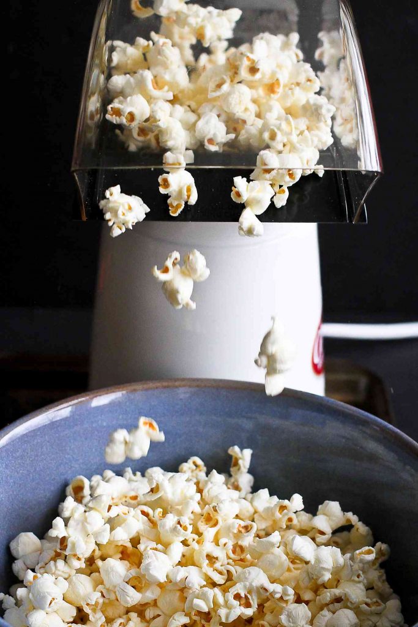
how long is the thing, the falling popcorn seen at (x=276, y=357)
4.2 centimetres
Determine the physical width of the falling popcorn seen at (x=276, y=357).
2.0 centimetres
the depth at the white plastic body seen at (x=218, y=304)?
67.1 centimetres
